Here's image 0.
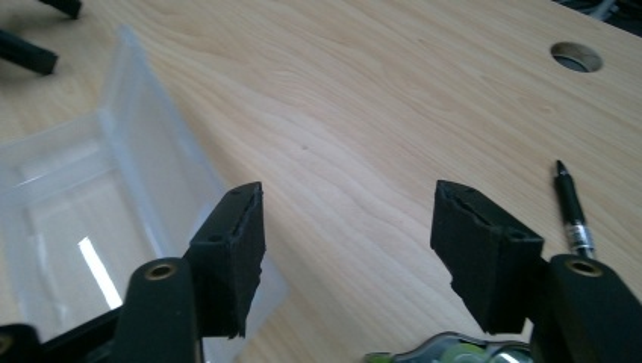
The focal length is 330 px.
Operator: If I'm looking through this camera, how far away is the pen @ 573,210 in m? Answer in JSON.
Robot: {"estimate_m": 0.222}
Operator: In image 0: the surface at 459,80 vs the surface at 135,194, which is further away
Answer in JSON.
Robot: {"estimate": "surface at 459,80"}
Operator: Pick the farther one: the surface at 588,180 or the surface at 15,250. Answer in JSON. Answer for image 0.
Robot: {"estimate": "surface at 588,180"}
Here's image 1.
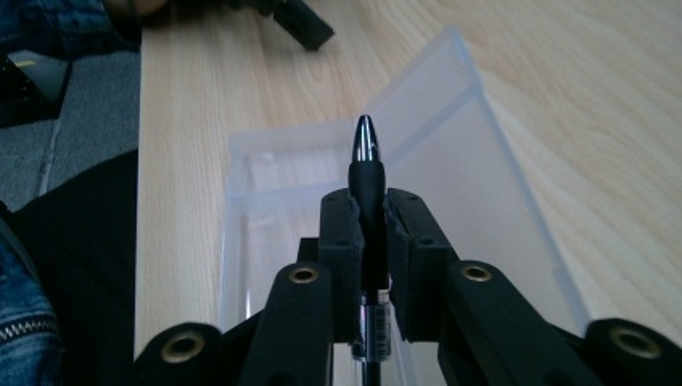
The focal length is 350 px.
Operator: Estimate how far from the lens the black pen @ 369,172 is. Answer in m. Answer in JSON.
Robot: {"estimate_m": 0.096}
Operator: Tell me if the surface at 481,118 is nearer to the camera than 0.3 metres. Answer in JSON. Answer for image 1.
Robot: {"estimate": true}
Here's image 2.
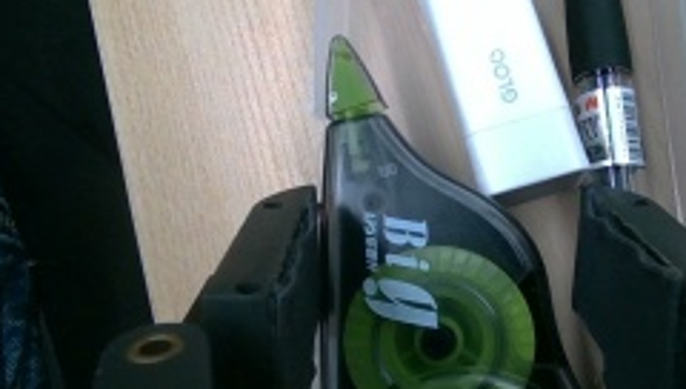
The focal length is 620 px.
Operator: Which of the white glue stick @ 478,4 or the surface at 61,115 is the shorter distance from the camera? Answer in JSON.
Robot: {"estimate": "white glue stick @ 478,4"}
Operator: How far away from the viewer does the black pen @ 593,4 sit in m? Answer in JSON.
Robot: {"estimate_m": 0.120}
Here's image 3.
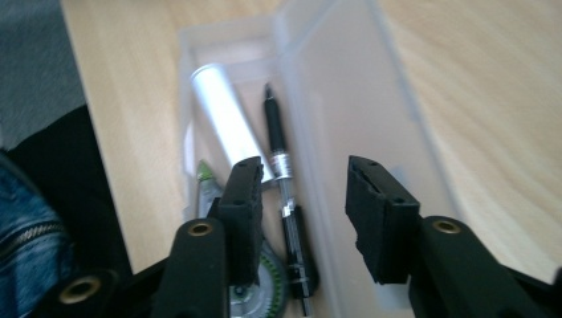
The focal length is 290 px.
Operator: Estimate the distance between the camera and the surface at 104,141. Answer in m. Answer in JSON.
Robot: {"estimate_m": 0.202}
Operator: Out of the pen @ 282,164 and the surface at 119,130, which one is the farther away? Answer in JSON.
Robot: {"estimate": "surface at 119,130"}
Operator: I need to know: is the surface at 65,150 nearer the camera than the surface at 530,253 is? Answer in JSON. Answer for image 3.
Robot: {"estimate": false}
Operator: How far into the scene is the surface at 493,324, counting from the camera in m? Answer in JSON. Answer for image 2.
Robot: {"estimate_m": 0.086}
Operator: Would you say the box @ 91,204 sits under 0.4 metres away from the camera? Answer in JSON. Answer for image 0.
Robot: {"estimate": true}
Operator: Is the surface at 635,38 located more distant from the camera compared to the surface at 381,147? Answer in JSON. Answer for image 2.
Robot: {"estimate": true}
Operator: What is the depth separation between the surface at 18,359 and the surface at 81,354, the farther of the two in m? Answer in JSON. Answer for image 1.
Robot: {"estimate_m": 0.029}
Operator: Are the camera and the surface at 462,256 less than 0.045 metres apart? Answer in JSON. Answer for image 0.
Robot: {"estimate": false}
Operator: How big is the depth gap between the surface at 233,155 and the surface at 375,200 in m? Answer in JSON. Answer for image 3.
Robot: {"estimate_m": 0.093}
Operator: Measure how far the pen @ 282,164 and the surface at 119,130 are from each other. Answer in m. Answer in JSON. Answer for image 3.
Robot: {"estimate_m": 0.121}
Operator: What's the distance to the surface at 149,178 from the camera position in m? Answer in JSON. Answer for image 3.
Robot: {"estimate_m": 0.189}
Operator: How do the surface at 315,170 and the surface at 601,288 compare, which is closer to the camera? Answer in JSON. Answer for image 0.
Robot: {"estimate": "surface at 601,288"}
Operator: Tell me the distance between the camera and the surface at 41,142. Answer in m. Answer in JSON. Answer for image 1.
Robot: {"estimate_m": 1.057}
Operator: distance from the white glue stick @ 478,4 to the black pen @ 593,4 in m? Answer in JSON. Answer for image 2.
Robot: {"estimate_m": 0.025}
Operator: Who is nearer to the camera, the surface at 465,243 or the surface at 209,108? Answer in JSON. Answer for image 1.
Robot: {"estimate": "surface at 465,243"}
